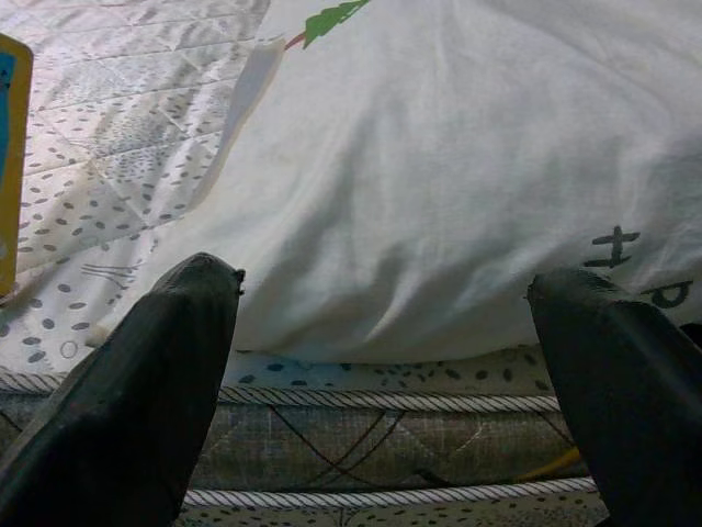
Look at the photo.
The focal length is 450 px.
The pillow at [461, 187] and the spot at pixel [646, 455] are 13.7cm apart.
In this image, the depth of the pillow at [461, 187] is roughly 18.9cm.
Seen from the camera, the spot at pixel [591, 225] lies at a depth of 18.6cm.
The distance from the camera to the spot at pixel [273, 239] comes out to 19.3cm.
The depth offset of the spot at pixel [584, 175] relative to the spot at pixel [646, 455] is 11.9cm.
The spot at pixel [475, 251] appears at a camera distance of 19.0cm.
